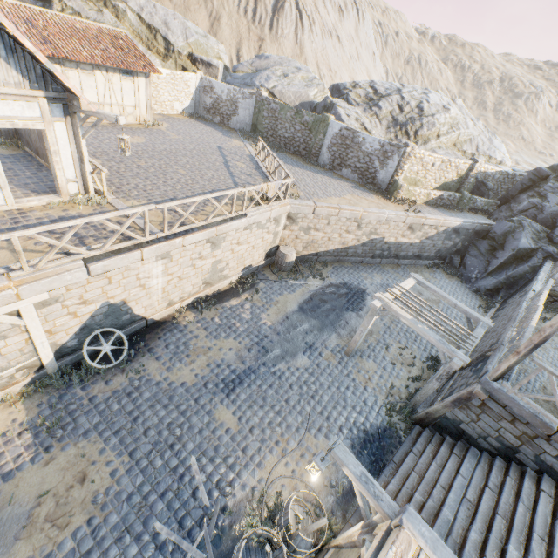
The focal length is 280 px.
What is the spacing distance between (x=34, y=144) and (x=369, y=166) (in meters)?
17.6

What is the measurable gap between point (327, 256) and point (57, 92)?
42.8 ft

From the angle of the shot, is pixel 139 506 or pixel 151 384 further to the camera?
pixel 151 384

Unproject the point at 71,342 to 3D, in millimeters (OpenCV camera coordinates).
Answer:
(-5978, 1825, 8055)

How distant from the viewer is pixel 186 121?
869 inches

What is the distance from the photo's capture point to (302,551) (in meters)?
5.74

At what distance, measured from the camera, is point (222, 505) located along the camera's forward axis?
260 inches

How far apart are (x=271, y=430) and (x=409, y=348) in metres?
7.42

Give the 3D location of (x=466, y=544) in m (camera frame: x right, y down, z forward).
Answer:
(3.96, 5.62, 5.90)

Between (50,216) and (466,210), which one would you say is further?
(466,210)

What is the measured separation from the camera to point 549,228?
1688 centimetres

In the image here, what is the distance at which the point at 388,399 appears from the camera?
10000mm

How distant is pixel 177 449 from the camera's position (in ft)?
23.9

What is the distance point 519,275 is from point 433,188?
25.2 feet

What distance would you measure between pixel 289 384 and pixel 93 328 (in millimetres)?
6398

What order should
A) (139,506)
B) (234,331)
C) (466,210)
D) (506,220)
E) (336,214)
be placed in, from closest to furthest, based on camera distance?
(139,506) → (234,331) → (336,214) → (506,220) → (466,210)

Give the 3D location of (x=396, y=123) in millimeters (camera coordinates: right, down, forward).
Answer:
(9831, -13048, 23391)

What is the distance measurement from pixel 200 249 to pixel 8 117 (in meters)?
6.00

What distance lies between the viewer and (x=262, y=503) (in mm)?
6723

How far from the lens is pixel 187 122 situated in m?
22.0

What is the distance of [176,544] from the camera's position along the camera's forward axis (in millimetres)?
5926

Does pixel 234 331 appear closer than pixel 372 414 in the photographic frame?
No

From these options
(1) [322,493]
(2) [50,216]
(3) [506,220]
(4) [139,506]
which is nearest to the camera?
(4) [139,506]
